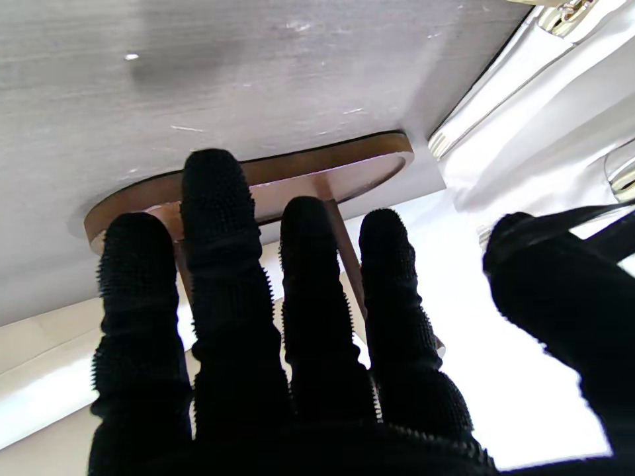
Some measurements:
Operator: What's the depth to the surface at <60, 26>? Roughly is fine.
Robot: 8 cm
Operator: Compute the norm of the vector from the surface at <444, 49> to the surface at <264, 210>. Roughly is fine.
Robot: 16 cm
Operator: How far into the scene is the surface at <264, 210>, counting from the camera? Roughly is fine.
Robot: 27 cm
